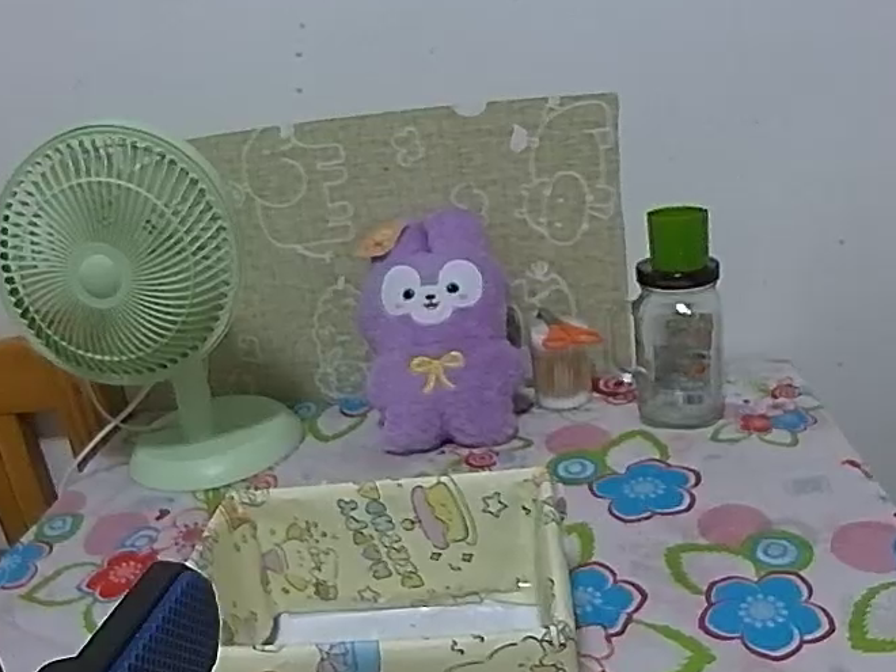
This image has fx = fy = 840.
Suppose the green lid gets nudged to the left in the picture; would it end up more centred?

yes

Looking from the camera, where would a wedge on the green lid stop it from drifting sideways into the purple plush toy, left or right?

left

